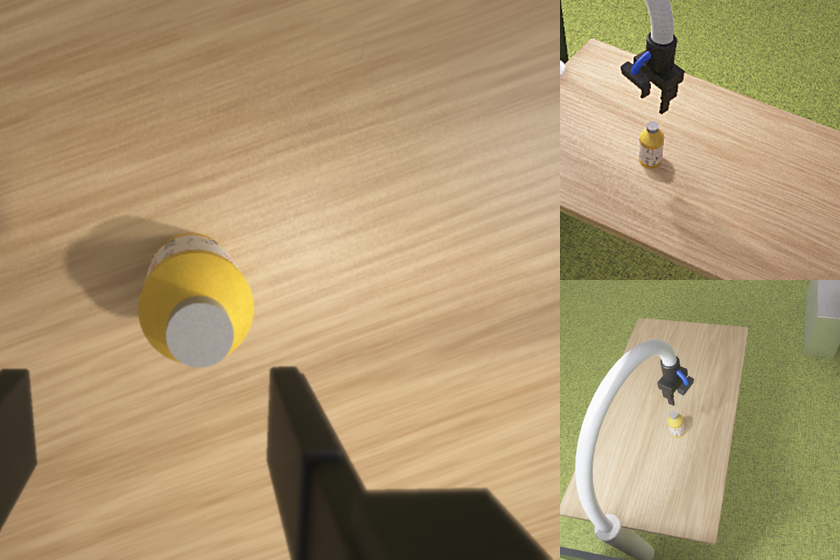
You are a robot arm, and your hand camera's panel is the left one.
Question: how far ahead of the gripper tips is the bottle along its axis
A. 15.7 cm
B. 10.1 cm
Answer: B

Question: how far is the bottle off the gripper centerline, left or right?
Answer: 0.9 cm to the right

